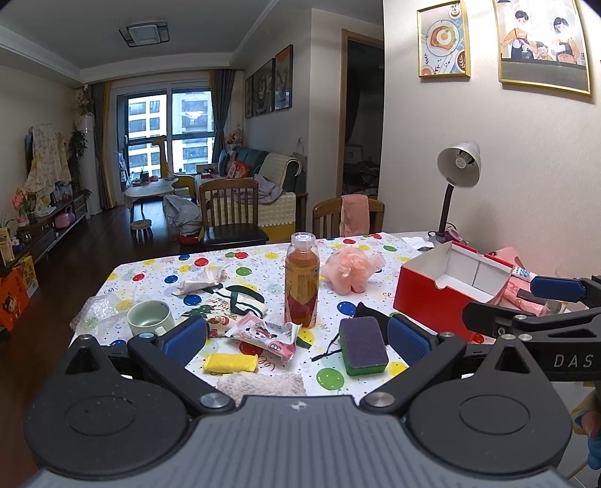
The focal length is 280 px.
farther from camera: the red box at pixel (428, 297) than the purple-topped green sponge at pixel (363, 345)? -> yes
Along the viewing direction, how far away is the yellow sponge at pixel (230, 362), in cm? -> 41.3 cm
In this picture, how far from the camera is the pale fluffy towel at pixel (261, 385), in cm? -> 36.6 cm
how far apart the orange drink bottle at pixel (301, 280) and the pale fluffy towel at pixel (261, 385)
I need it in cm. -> 19.8 cm
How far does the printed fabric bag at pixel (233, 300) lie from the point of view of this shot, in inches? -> 22.4 in
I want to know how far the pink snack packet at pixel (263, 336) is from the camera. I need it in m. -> 0.464 m
